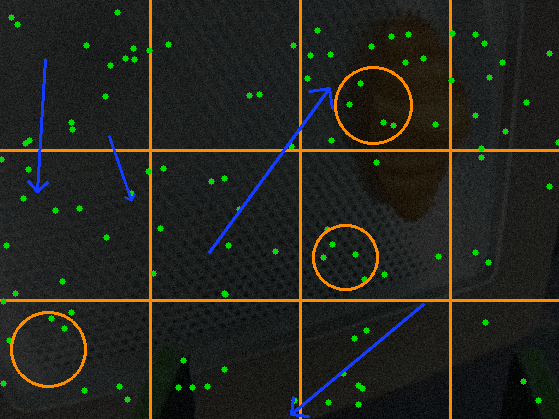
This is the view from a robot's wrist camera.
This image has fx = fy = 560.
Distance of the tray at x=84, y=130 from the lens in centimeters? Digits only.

31.5

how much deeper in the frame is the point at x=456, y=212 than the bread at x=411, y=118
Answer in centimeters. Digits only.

9.9

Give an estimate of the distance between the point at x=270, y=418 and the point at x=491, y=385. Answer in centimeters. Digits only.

186.9

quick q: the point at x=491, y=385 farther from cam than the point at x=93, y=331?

yes

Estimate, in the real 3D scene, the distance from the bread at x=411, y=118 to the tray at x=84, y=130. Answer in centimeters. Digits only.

19.7

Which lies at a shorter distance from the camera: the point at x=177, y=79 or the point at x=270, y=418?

point at x=177, y=79

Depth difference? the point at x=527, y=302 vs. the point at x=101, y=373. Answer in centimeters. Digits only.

14.0

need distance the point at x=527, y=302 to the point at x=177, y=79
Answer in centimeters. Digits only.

40.0

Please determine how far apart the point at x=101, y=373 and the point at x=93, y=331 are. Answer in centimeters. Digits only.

3.5

